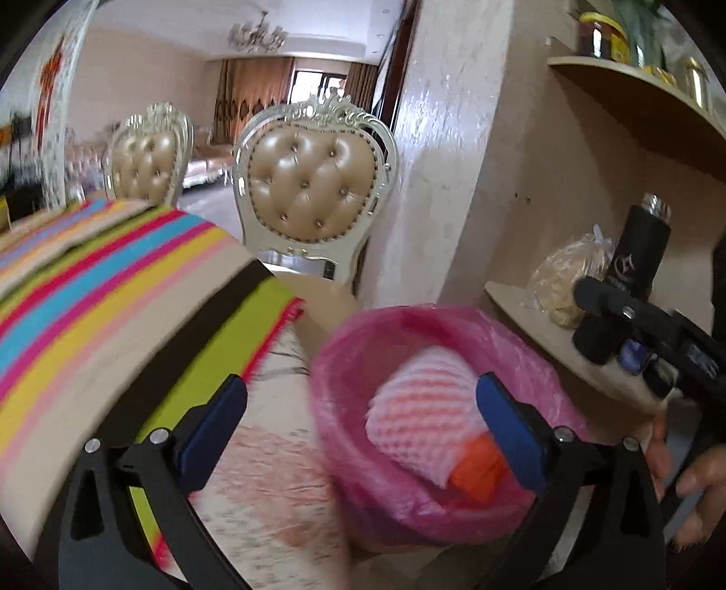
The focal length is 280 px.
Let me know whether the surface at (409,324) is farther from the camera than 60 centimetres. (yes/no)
no
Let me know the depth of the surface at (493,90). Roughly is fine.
28 centimetres
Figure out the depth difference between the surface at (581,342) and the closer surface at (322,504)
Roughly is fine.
14 centimetres
